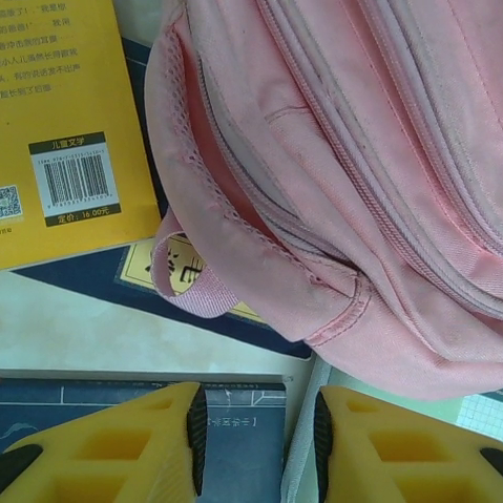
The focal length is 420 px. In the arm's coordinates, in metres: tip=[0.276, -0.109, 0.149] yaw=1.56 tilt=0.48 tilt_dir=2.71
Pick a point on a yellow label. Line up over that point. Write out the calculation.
Yellow label: pixel (138, 275)
Where the gripper would land: (211, 316)
Error right in the image ≈ -0.036 m
Error up in the image ≈ 0.022 m
Image right, in the arm's axes = (cos(yaw), sin(yaw)) = (cos(1.56), sin(1.56)) = (0.011, 1.000)
Image up, in the arm's axes = (-sin(yaw), cos(yaw)) = (-1.000, 0.011)
Move = error right · image right + error up · image up = -0.036 · (0.011, 1.000) + 0.022 · (-1.000, 0.011) = (-0.022, -0.036) m
New position = tip + move = (0.276, -0.109) + (-0.022, -0.036) = (0.254, -0.145) m
Distance to move = √((-0.022)² + (-0.036)²) = 0.042 m
Lined up before moving (within 0.02 m)? 0.042 ≥ 0.02, so no
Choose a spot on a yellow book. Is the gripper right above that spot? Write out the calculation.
Yellow book: pixel (22, 135)
Where the gripper would land: (211, 316)
Error right in the image ≈ -0.087 m
Error up in the image ≈ 0.086 m
Image right, in the arm's axes = (cos(yaw), sin(yaw)) = (cos(1.56), sin(1.56)) = (0.011, 1.000)
Image up, in the arm's axes = (-sin(yaw), cos(yaw)) = (-1.000, 0.011)
Move = error right · image right + error up · image up = -0.087 · (0.011, 1.000) + 0.086 · (-1.000, 0.011) = (-0.087, -0.086) m
New position = tip + move = (0.276, -0.109) + (-0.087, -0.086) = (0.189, -0.195) m
Distance to move = √((-0.087)² + (-0.086)²) = 0.122 m
Lined up (within 0.02 m)? 0.122 ≥ 0.02, so no
